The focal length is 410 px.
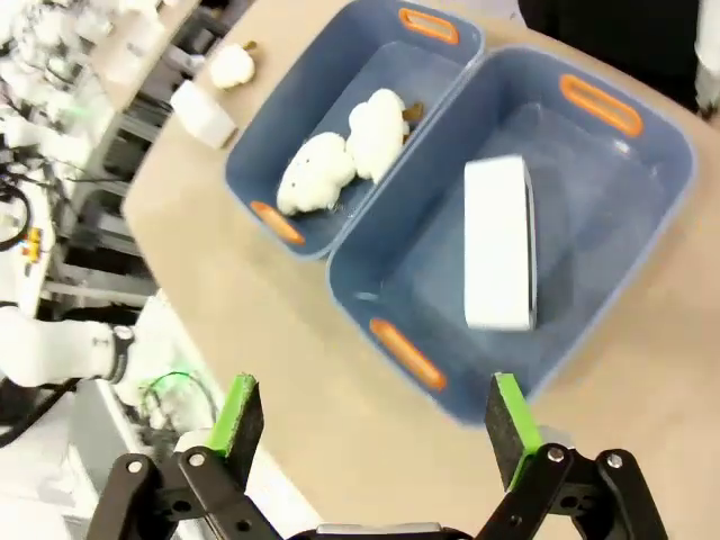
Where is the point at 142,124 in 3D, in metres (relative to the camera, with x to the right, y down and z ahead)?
(-0.926, -0.649, 1.469)

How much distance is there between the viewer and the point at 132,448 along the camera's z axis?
2.500 ft

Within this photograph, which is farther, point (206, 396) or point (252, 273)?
point (206, 396)

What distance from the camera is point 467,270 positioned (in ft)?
0.96

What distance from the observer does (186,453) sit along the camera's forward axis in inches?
3.61

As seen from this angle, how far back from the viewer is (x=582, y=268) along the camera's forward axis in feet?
1.05

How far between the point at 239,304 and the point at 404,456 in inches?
11.41

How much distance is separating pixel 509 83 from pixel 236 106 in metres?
0.45

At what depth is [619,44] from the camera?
0.31 m

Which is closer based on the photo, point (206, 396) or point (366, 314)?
point (366, 314)

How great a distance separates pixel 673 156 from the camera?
9.50 inches

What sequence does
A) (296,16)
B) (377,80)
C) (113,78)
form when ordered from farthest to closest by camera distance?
1. (113,78)
2. (296,16)
3. (377,80)

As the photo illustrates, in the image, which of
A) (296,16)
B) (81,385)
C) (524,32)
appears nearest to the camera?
(524,32)

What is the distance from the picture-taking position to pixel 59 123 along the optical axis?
5.535ft

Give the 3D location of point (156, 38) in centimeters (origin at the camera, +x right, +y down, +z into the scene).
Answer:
(-80.6, -94.3, 127.1)

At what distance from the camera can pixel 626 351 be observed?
0.29 metres

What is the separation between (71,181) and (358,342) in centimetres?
161.0

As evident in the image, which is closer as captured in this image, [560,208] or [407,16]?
[560,208]

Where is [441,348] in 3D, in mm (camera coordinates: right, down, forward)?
(75, 66, 371)

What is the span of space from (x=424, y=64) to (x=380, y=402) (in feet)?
1.26

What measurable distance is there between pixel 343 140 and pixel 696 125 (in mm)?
378

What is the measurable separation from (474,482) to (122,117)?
5.549ft

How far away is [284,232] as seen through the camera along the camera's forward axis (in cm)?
40.3
